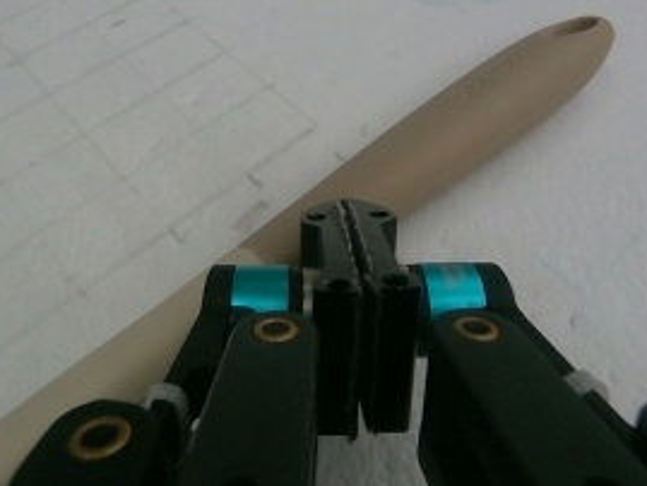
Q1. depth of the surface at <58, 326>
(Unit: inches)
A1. 4.1 inches

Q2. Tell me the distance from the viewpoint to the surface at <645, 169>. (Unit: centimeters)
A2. 13.2 centimeters

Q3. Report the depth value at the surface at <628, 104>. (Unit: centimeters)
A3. 14.3 centimeters

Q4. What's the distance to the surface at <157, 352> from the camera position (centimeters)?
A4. 8.7 centimeters

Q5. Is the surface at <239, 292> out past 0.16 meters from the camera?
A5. no

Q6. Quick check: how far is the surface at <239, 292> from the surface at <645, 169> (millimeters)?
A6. 108 millimeters

